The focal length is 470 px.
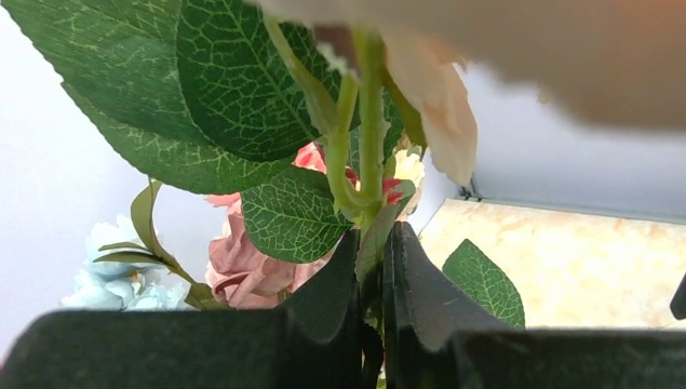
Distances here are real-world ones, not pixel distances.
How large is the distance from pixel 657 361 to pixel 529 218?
2.727 ft

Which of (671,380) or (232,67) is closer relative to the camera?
(671,380)

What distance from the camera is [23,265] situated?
0.475 metres

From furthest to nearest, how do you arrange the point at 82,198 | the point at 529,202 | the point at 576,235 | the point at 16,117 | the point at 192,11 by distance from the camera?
1. the point at 529,202
2. the point at 576,235
3. the point at 82,198
4. the point at 16,117
5. the point at 192,11

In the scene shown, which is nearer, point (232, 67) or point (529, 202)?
point (232, 67)

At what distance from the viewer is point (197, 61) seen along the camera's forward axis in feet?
0.345

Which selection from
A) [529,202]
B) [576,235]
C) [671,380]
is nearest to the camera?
[671,380]

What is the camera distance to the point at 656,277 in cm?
60.7

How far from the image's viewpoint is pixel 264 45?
105 millimetres

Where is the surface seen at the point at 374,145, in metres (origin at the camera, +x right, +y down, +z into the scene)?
(0.008, -0.012, 0.111)

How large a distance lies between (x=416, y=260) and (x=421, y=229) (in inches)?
31.79

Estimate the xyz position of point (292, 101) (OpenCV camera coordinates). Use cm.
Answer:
(-1.2, -2.3, 11.4)

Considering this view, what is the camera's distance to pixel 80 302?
319 mm

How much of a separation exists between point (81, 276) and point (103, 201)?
20.6 centimetres

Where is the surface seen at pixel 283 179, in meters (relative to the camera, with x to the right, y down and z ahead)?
(-0.017, -0.004, 0.136)

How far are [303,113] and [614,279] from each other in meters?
0.665

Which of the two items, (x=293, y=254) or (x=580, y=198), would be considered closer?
(x=293, y=254)

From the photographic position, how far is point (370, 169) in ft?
0.375

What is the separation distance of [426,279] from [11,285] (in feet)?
1.650

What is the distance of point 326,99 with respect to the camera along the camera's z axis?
11.0cm

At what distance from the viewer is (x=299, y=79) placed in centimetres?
10.8

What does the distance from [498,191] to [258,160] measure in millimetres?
879

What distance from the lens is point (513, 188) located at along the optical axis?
35.47 inches
